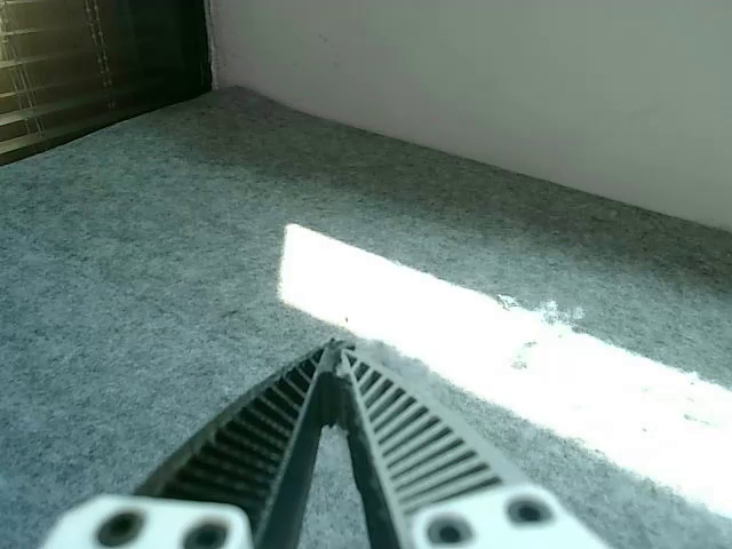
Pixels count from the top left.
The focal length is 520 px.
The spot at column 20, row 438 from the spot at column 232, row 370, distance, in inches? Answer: 3.8 inches
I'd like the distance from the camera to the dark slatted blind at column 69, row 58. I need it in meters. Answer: 0.488 meters
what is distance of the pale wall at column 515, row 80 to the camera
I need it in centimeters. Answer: 42.7 centimeters
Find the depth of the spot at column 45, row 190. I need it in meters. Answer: 0.394 meters
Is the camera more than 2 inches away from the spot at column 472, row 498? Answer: Yes
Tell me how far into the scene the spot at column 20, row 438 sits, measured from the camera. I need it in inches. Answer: 9.1 inches
